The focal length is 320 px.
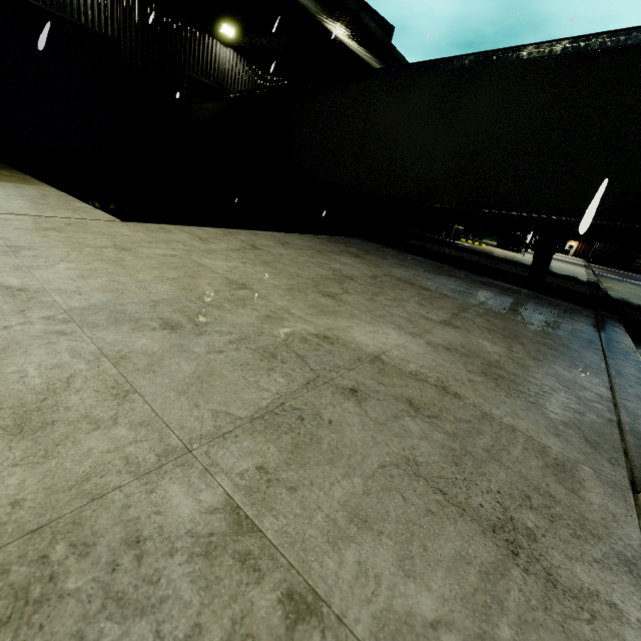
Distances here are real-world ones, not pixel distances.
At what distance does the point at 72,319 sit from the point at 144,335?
0.37 metres

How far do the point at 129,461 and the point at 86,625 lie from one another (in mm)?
401

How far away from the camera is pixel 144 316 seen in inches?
71.8

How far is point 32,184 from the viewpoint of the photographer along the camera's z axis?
5.03 metres

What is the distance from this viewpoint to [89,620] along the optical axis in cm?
63

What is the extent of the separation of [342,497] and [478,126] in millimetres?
7366

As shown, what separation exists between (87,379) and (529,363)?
2796mm

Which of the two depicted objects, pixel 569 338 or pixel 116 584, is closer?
pixel 116 584

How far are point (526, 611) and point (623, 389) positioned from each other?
7.41ft

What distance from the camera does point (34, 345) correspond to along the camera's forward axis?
4.52 feet

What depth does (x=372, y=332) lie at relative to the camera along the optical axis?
7.75 ft

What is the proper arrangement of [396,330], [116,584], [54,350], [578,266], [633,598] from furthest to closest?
[578,266]
[396,330]
[54,350]
[633,598]
[116,584]

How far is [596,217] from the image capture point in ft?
17.6

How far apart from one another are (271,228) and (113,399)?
12085mm

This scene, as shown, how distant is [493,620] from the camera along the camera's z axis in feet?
2.55

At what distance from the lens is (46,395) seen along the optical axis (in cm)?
113

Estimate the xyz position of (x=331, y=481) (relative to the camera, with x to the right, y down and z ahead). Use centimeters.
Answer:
(3, 53, 105)

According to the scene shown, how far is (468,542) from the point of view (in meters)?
0.96

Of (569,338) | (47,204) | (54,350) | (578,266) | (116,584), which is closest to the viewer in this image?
(116,584)

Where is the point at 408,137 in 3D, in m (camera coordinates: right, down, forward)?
(1.93, -4.02, 7.04)

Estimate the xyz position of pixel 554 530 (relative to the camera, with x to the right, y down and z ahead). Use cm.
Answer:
(78, 70, 106)

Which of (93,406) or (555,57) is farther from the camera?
(555,57)

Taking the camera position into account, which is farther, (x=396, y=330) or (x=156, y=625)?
(x=396, y=330)
